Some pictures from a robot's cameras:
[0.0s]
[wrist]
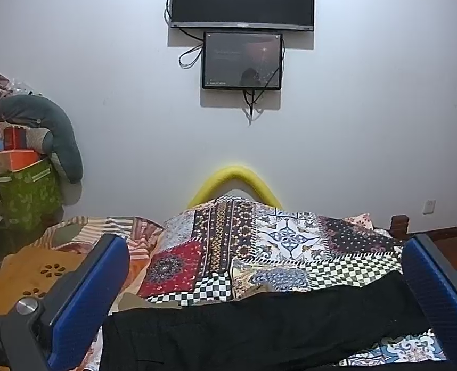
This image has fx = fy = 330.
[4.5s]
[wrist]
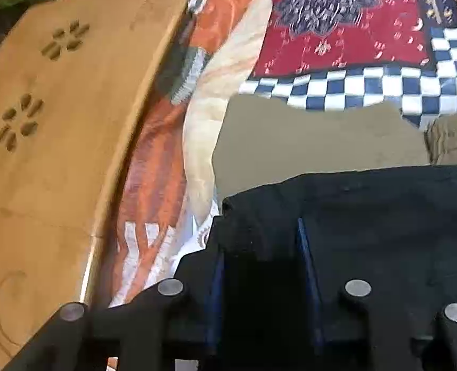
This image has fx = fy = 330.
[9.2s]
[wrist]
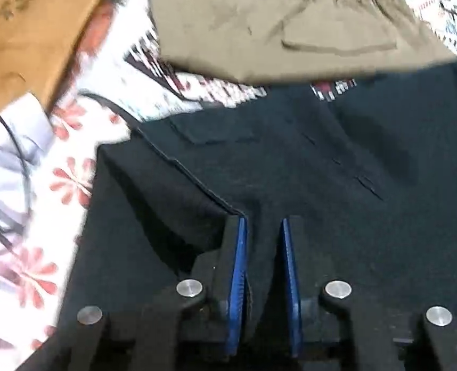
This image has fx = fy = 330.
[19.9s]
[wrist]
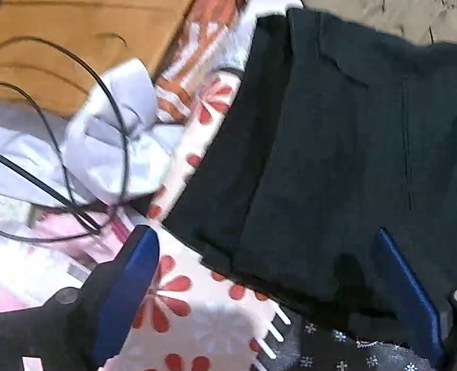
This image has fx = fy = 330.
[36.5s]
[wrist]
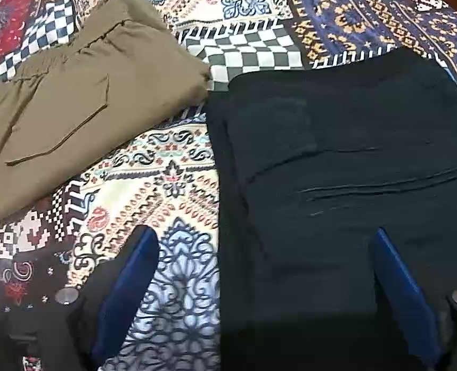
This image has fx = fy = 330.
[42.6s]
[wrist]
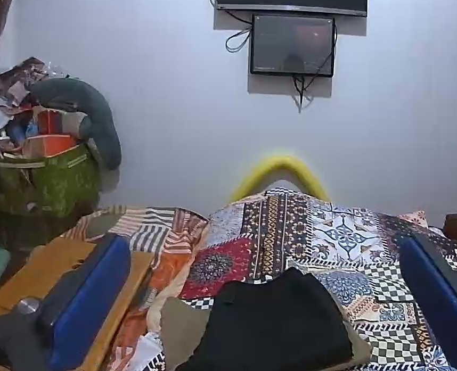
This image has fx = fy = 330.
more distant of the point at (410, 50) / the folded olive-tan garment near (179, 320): The point at (410, 50)
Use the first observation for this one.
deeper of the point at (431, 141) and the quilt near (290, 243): The point at (431, 141)
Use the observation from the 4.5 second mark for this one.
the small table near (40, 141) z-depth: 30.2 centimeters
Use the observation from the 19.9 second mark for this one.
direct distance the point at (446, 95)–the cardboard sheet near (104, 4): 39.9 centimeters
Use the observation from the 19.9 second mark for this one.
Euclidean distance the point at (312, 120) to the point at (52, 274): 25.3 centimeters
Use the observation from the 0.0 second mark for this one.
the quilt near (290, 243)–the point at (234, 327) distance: 41.6 centimeters
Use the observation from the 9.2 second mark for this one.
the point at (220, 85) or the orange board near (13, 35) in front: The point at (220, 85)
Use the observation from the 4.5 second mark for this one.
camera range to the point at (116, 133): 29.1 centimeters
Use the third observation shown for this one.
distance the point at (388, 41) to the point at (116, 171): 27.8 centimeters
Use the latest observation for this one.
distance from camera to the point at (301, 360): 40.0 centimeters
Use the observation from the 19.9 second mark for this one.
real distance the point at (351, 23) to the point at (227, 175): 14.0 centimeters
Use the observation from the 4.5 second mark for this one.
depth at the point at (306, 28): 27.1 centimeters
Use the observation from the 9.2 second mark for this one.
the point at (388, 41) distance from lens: 27.7 centimeters
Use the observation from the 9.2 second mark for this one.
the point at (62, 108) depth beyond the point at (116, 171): 17.6 centimeters
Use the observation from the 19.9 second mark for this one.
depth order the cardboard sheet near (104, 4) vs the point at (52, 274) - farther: The cardboard sheet near (104, 4)
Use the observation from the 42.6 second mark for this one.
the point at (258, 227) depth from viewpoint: 85.0 centimeters
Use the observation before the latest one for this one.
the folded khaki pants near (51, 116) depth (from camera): 24.9 centimeters
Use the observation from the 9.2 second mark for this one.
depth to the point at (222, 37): 29.2 centimeters
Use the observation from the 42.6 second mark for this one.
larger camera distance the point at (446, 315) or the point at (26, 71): The point at (26, 71)
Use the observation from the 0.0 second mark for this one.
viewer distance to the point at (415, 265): 9.9 centimeters
